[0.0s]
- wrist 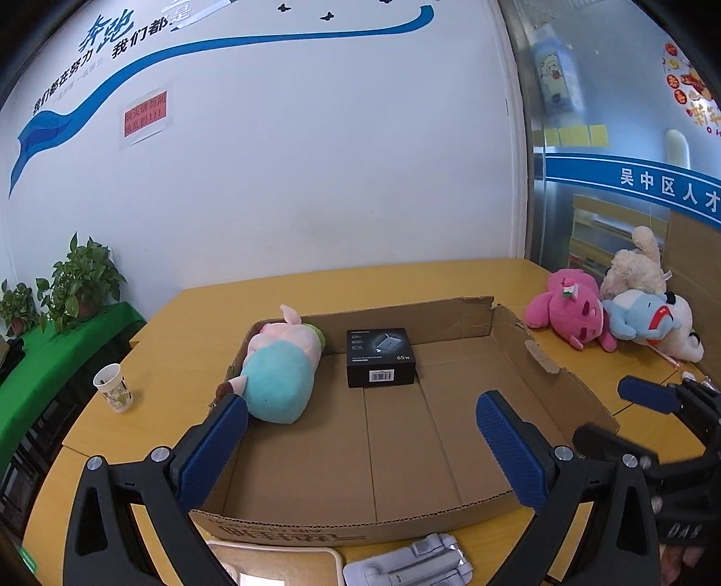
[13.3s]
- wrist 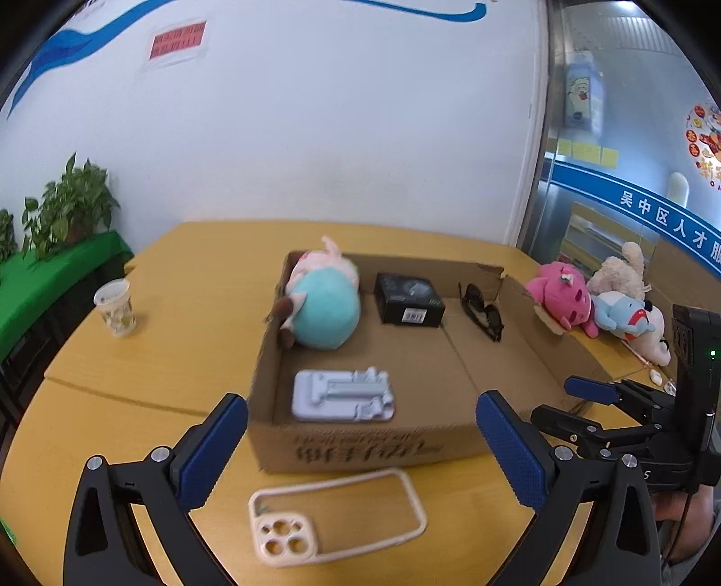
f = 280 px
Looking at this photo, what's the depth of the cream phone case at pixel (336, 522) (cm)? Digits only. 18.9
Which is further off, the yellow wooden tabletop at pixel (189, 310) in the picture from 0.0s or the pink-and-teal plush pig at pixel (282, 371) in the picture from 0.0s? yellow wooden tabletop
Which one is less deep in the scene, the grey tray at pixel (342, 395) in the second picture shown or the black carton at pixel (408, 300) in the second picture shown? grey tray
